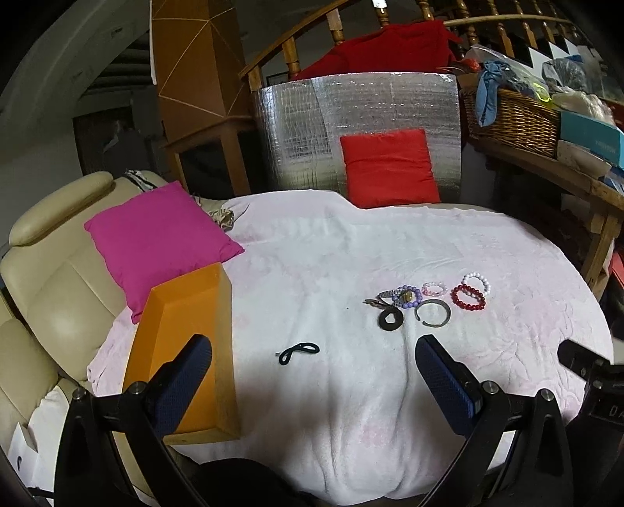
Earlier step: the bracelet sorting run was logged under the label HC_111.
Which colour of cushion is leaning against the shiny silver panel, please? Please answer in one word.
Red
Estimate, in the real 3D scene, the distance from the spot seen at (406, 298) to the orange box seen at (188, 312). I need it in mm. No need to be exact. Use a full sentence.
Taking depth into account, the spot seen at (406, 298) and the orange box seen at (188, 312) are 471 millimetres apart.
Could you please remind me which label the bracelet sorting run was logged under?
The bracelet sorting run was logged under the label HC_111.
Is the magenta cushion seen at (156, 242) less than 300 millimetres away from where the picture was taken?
no
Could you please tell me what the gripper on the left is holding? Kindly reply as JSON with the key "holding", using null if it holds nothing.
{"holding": null}
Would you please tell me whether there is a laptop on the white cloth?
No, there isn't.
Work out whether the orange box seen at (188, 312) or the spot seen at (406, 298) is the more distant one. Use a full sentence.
Of the orange box seen at (188, 312) and the spot seen at (406, 298), the more remote from the camera is the orange box.
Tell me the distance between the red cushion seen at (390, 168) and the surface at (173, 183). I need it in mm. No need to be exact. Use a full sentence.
Taking depth into account, the red cushion seen at (390, 168) and the surface at (173, 183) are 838 millimetres apart.
